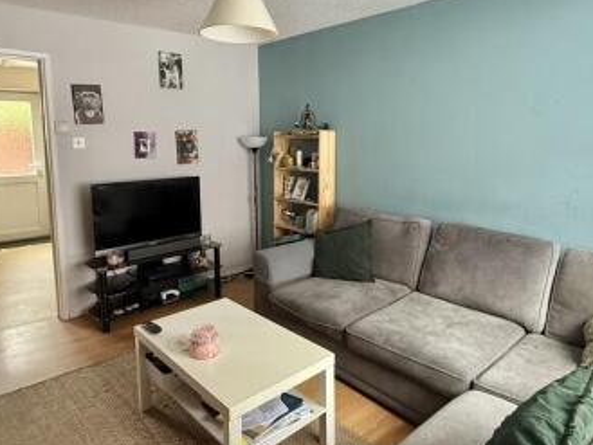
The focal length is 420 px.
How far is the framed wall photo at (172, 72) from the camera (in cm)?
376.1
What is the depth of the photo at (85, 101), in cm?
332.9
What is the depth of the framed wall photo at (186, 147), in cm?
392.4
